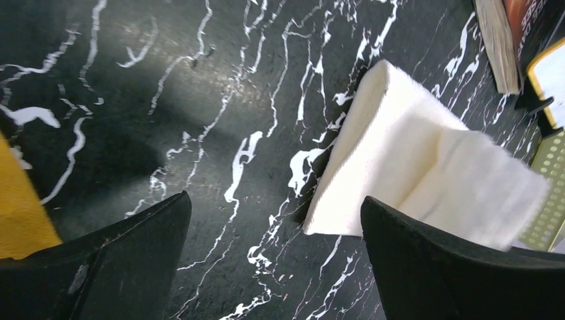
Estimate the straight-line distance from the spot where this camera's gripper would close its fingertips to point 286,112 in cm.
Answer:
7.0

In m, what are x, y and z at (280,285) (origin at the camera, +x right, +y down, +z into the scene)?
(0.003, 0.112, 0.261)

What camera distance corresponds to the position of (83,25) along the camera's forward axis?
0.12m

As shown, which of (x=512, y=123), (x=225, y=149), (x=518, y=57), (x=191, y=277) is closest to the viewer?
(x=225, y=149)

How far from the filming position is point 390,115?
22.2cm

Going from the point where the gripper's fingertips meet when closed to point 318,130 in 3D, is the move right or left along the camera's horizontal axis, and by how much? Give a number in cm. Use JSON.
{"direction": "right", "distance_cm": 3.3}

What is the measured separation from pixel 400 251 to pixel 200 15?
140 mm

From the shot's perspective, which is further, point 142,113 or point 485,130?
point 485,130

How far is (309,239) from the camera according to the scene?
25.9cm

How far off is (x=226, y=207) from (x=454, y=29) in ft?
0.87

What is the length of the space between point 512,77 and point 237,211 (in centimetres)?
35.8

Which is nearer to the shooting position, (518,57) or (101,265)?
(101,265)

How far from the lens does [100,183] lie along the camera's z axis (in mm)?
146

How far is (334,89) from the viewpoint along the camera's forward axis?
212mm

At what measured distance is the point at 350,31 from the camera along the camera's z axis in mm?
201

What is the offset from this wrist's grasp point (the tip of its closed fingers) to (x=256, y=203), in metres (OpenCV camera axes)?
(-0.013, 0.011, 0.060)

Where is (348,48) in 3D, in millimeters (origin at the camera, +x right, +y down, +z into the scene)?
(50, -82, 205)

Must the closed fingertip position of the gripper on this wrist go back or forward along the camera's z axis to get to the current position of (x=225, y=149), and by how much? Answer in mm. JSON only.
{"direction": "forward", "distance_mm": 30}

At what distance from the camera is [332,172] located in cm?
22.4

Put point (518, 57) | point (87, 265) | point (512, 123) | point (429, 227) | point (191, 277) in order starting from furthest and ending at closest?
point (512, 123)
point (518, 57)
point (191, 277)
point (429, 227)
point (87, 265)

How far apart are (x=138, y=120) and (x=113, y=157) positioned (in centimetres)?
2.3

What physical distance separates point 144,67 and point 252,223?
0.418 ft

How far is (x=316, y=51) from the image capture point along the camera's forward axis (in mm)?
191

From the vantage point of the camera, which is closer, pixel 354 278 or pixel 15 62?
pixel 15 62

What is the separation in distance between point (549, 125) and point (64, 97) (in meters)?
0.66

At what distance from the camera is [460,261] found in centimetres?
6.7

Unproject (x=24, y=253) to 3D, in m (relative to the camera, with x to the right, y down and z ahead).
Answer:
(-0.112, 0.040, 0.126)
